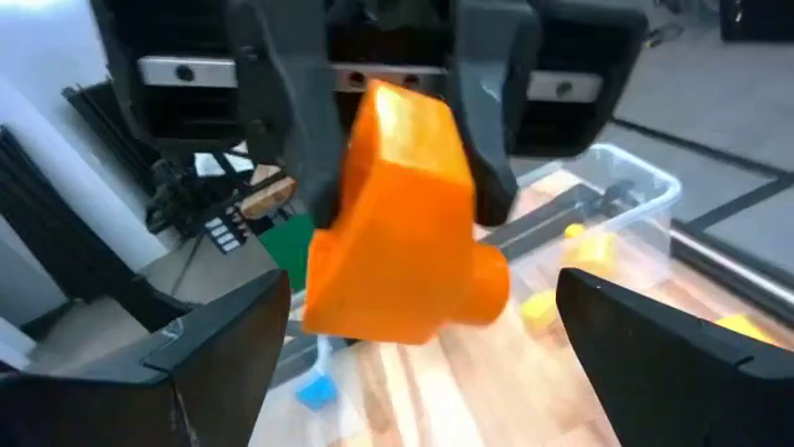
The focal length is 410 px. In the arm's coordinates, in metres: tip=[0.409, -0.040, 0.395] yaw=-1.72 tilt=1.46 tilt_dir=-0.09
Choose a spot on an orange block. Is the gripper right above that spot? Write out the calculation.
Orange block: pixel (406, 277)
Spot straight below the gripper: (434, 289)
Offset right in the image ≈ -0.001 m
Offset up in the image ≈ -0.016 m, ignoring height (the point only appears above the landing spot because of the viewpoint)
Image right, in the arm's axes = (cos(yaw), sin(yaw)) = (cos(-1.72), sin(-1.72)) = (-0.149, -0.989)
Image up, in the arm's axes = (-sin(yaw), cos(yaw)) = (0.989, -0.149)
Move = offset right × image right + offset up × image up = -0.001 × (-0.149, -0.989) + (-0.016) × (0.989, -0.149) = (-0.016, 0.003) m
New position = tip + move = (0.409, -0.040) + (-0.016, 0.003) = (0.393, -0.037) m
Distance to move = √((-0.016)² + 0.003²) = 0.016 m
Lined up (within 0.02 m)? 0.016 < 0.02, so yes
